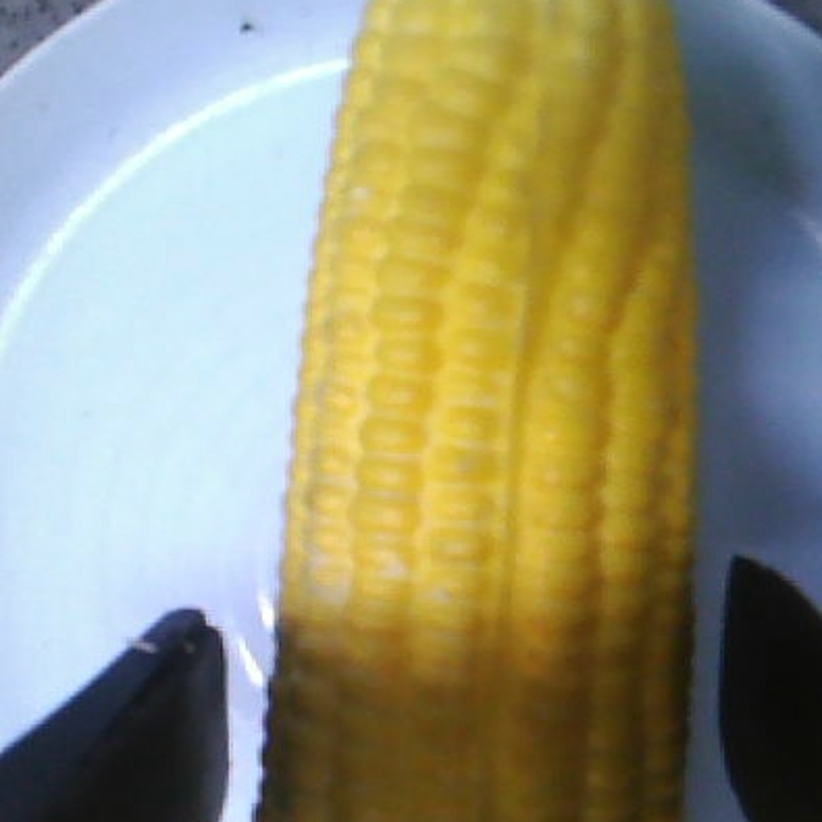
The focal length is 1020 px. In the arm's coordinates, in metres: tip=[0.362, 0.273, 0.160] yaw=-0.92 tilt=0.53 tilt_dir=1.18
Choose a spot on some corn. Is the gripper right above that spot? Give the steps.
Corn: at (477, 706)
Going straight down, the gripper lands at: (485, 677)
Offset right in the image ≈ 0.004 m
Offset up in the image ≈ 0.001 m
Image right, in the arm's axes = (cos(yaw), sin(yaw)) = (cos(-0.92), sin(-0.92)) = (0.606, -0.796)
Image up, in the arm's axes = (-sin(yaw), cos(yaw)) = (0.796, 0.606)
Move = offset right * image right + offset up * image up = 0.004 * (0.606, -0.796) + 0.001 * (0.796, 0.606) = (0.003, -0.003) m
Target = tip + move = (0.362, 0.273) + (0.003, -0.003) = (0.365, 0.270) m
Distance to move = sqrt(0.003^2 + (-0.003)^2) = 0.004 m
Lined up (within 0.02 m)? 0.004 < 0.02, so yes
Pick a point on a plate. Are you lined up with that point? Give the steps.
Plate: at (46, 450)
Going straight down, the gripper lands at: (485, 677)
Offset right in the image ≈ -0.082 m
Offset up in the image ≈ 0.030 m
Image right, in the arm's axes = (cos(yaw), sin(yaw)) = (cos(-0.92), sin(-0.92)) = (0.606, -0.796)
Image up, in the arm's axes = (-sin(yaw), cos(yaw)) = (0.796, 0.606)
Move = offset right * image right + offset up * image up = -0.082 * (0.606, -0.796) + 0.030 * (0.796, 0.606) = (-0.026, 0.083) m
Target = tip + move = (0.362, 0.273) + (-0.026, 0.083) = (0.336, 0.356) m
Distance to move = sqrt((-0.026)^2 + 0.083^2) = 0.087 m
Lined up (within 0.02 m)? 0.087 >= 0.02, so no
